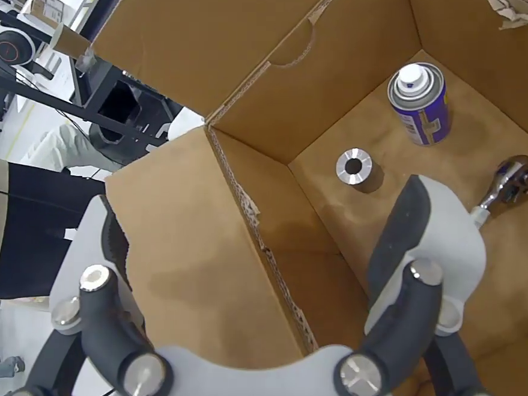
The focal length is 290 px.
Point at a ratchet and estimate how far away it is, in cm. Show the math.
Position in the image: (513, 181)
Opposite edges: (492, 180), (516, 202)
Apparent size = √((516 - 492)² + (202 - 180)²) = 33 px
Actual size ≈ 2.8 cm
Distance = focal length × actual size / apparent size = 290 × 2.8 / 33 = 24.6 cm
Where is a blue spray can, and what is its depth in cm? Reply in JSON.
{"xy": [423, 107], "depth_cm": 23.2}
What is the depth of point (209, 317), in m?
0.206
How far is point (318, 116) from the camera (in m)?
0.359
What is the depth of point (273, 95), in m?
0.307
